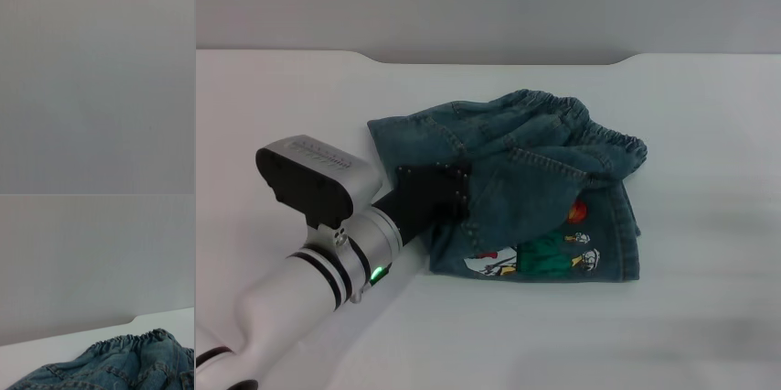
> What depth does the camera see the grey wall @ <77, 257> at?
0.390 m.
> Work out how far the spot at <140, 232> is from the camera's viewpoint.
0.444 m.
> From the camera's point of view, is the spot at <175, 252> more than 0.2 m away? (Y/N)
Y.
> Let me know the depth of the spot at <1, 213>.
0.303 m.
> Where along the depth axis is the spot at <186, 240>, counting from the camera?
0.519 m.
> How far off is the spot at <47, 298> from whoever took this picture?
0.383 m.
